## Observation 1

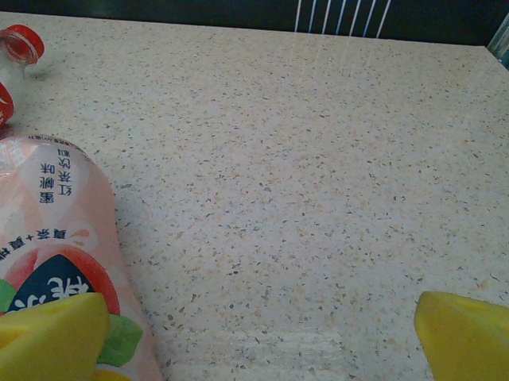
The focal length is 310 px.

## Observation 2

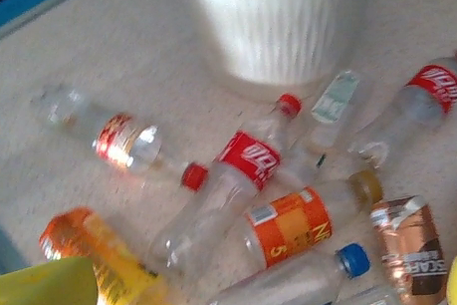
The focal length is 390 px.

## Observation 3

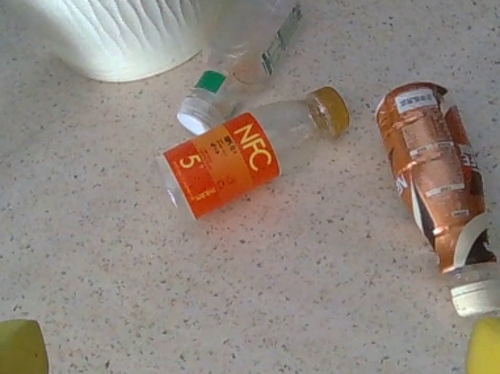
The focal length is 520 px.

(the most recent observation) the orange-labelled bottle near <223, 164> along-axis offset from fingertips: 27 cm
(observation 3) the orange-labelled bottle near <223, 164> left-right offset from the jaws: left 2 cm
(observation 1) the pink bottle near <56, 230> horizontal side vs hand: left
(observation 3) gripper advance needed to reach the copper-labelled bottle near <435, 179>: 24 cm
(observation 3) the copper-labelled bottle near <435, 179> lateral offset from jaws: right 12 cm
